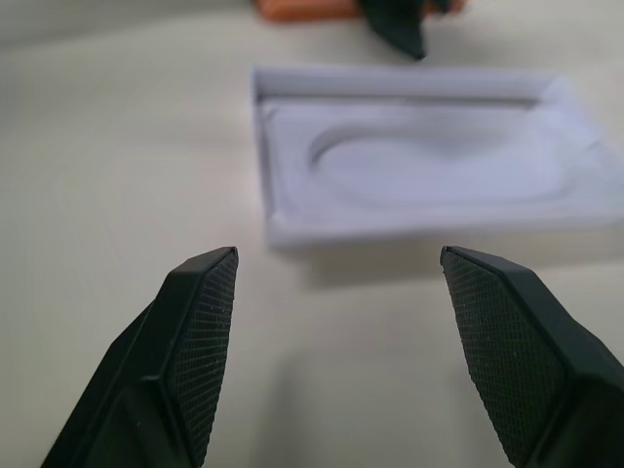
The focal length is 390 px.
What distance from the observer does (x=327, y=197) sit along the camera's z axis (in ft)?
0.57

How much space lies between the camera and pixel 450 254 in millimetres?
97

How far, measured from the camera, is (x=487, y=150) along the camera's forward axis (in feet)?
0.68

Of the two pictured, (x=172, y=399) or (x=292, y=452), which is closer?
(x=172, y=399)

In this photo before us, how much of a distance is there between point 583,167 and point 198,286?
0.23m

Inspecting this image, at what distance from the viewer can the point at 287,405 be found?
0.377 ft

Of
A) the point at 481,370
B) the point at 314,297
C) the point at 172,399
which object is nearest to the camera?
the point at 172,399

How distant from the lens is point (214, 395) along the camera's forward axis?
77mm

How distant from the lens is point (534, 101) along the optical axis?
0.772ft

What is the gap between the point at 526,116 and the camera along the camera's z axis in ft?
0.75

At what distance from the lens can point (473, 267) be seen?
0.08m

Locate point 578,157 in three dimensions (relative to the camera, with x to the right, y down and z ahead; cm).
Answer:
(15.3, -4.3, 21.4)

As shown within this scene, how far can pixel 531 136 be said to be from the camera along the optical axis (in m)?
0.22

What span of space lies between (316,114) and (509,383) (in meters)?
0.16

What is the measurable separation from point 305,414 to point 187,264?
0.06 m

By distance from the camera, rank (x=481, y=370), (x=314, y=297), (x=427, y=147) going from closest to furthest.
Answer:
(x=481, y=370) < (x=314, y=297) < (x=427, y=147)

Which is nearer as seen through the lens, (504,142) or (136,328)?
(136,328)

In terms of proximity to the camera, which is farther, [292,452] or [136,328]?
[292,452]

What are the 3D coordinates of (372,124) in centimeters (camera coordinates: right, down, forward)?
(3.5, -5.9, 20.5)

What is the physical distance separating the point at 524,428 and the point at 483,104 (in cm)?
20.8

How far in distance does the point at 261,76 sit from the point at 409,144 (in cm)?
8.6

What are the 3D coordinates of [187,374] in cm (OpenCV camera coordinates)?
(-2.0, 2.4, 6.4)

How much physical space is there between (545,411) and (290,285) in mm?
94
